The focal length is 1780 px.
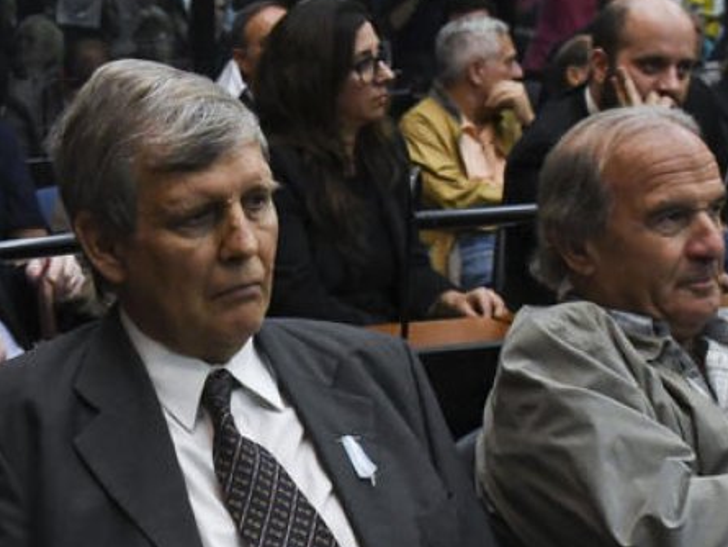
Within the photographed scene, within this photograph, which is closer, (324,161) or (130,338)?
(130,338)

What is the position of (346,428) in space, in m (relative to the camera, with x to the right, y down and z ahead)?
(-0.03, 0.23, 2.66)

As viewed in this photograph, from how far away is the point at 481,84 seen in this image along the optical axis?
274 inches

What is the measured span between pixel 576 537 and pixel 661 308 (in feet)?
1.50

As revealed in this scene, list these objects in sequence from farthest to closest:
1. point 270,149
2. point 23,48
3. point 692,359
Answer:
1. point 23,48
2. point 270,149
3. point 692,359

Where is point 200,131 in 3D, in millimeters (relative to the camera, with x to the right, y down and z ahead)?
(-237, -205, 2577)

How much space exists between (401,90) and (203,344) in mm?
7219

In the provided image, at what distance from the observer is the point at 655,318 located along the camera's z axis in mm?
2966

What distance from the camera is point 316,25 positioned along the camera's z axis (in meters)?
5.28

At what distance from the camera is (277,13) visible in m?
7.63

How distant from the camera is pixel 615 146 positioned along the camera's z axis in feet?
9.86

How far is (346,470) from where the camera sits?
2.60m

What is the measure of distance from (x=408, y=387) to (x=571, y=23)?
300 inches

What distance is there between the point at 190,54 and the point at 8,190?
3.40 meters

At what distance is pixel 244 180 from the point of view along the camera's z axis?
2.61m

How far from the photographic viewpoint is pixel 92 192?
2622mm

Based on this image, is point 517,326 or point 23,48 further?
point 23,48

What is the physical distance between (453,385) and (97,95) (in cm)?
110

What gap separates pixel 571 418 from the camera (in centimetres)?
271

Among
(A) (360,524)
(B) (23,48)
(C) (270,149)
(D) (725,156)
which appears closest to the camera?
(A) (360,524)

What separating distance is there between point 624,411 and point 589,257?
378 millimetres

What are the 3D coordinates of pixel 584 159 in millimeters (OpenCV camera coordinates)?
(366, -189, 3023)

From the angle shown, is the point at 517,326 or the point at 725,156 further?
the point at 725,156
